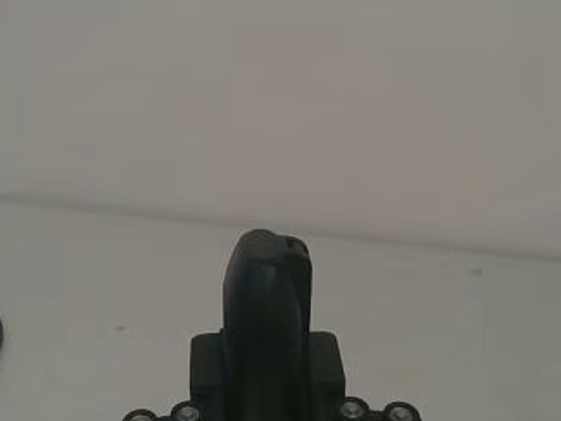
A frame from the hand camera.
* **pixel x=551, y=368 depth:** 0.437 m.
* **deeper of pixel x=529, y=182 and pixel x=121, y=307:** Pixel x=529, y=182.
* **pixel x=296, y=389 observed depth:** 0.155 m.
* **camera range to pixel x=325, y=256:** 0.531 m.
* **depth reading for pixel x=12, y=240:** 0.529 m.
* **spatial distance pixel x=325, y=256 to pixel x=296, y=389:** 0.377 m.
